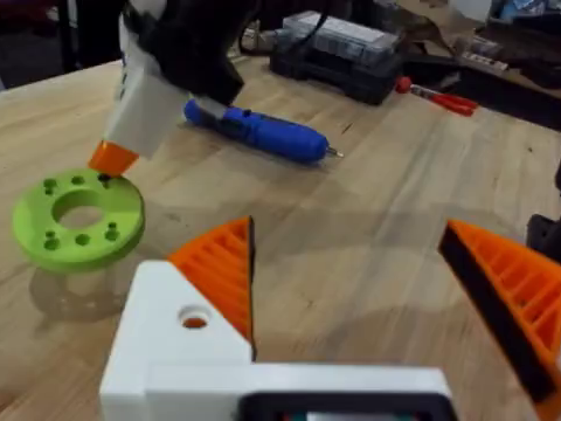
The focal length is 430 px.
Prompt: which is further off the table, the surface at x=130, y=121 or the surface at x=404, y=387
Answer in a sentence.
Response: It's the surface at x=404, y=387.

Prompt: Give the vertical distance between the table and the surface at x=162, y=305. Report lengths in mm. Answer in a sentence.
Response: Its height is 188 mm.

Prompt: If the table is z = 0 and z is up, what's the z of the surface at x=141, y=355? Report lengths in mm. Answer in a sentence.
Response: It's 190 mm up.

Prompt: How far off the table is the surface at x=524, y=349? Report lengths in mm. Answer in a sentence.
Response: Its height is 199 mm.

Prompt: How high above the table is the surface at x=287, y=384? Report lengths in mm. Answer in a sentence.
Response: It's 204 mm up.

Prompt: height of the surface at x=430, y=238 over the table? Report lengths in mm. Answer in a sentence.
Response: Its height is 0 mm.

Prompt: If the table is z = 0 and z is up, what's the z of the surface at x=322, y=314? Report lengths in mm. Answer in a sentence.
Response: Its height is 0 mm.

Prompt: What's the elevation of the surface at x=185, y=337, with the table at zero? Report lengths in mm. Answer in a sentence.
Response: Its height is 191 mm.

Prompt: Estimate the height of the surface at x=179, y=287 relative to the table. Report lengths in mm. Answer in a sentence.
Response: Its height is 188 mm.

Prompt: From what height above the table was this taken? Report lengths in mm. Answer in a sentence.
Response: The camera is at 280 mm.

